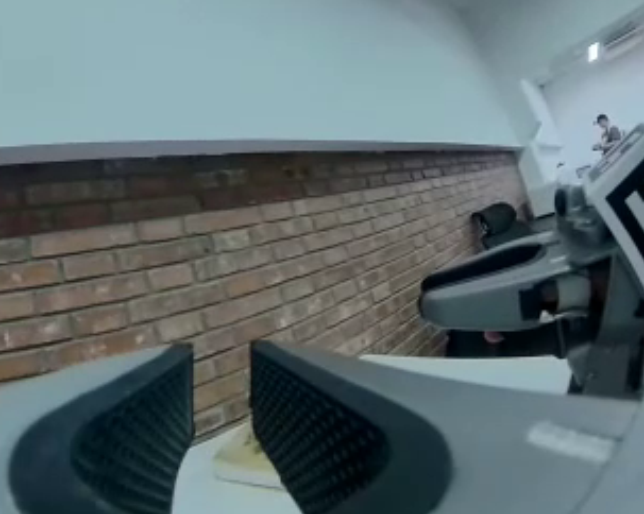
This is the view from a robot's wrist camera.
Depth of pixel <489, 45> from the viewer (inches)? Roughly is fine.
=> 120 in
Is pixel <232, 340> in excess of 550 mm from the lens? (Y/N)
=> Y
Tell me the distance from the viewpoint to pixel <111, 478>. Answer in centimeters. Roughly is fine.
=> 7 cm
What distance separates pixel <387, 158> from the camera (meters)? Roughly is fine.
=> 1.40 m
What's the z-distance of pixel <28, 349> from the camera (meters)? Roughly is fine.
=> 0.45 m
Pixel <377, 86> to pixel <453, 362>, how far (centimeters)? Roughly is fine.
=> 102 cm
